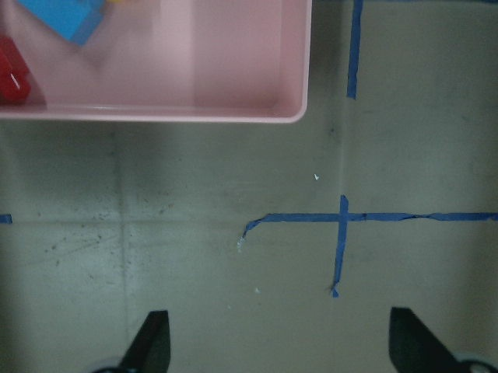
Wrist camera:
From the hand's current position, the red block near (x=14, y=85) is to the left.
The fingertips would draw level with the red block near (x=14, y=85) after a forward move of 20.4 centimeters.
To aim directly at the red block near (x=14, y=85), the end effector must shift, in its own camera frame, up.
